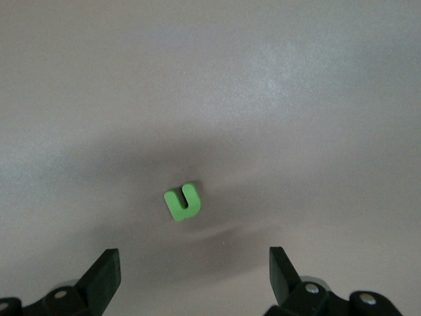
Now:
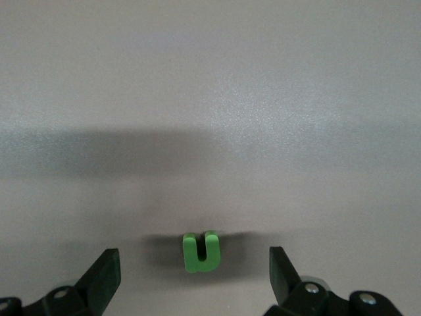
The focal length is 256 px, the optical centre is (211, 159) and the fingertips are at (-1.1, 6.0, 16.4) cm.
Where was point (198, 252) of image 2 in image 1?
[180, 202]
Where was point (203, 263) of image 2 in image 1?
[187, 210]
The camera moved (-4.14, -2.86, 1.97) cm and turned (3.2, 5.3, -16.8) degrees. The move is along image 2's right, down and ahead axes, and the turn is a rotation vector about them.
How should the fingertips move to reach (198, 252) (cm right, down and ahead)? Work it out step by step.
Same point in image 1: (180, 202)
Lens distortion: small
With the camera's turn undone = (180, 202) rotated by (-3.2, -5.3, 16.8) degrees = (142, 203)
Shift in x = 142 - 198 = -56 px
Pixels from centre = 142 - 211 = -69 px
Depth = (focal length · move right - pixels from centre · move ahead) / shift = (256 · (-4.14) - (-69) · 1.97) / (-56) = (-1059.84 - (-135.93)) / (-56) = -923.91 / (-56) = 16.5 cm
Right of the camera = (x - centre x) · depth / focal length = (198 - 211) · 16.5 / 256 = -0.8 cm
Down from the camera = (y - centre y) · depth / focal length = (252 - 159) · 16.5 / 256 = 6.0 cm
From the fingertips = (right, down, depth) - fingertips = (-0.8, 6.0, 16.5) - (-1.1, 6.0, 16.4) = (0.3, 0.0, 0.1) cm
Between the fingers? yes
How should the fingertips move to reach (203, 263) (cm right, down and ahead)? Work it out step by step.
Same point in image 1: (187, 210)
Lens distortion: small
With the camera's turn undone = (187, 210) rotated by (-3.2, -5.3, 16.8) degrees = (146, 213)
Shift in x = 146 - 203 = -57 px
Pixels from centre = 146 - 211 = -65 px
Depth = (focal length · move right - pixels from centre · move ahead) / shift = (256 · (-4.14) - (-65) · 1.97) / (-57) = (-1059.84 - (-128.05)) / (-57) = -931.79 / (-57) = 16.3 cm
Right of the camera = (x - centre x) · depth / focal length = (203 - 211) · 16.3 / 256 = -0.5 cm
Down from the camera = (y - centre y) · depth / focal length = (263 - 159) · 16.3 / 256 = 6.6 cm
From the fingertips = (right, down, depth) - fingertips = (-0.5, 6.6, 16.3) - (-1.1, 6.0, 16.4) = (0.6, 0.6, -0.1) cm
Between the fingers? yes
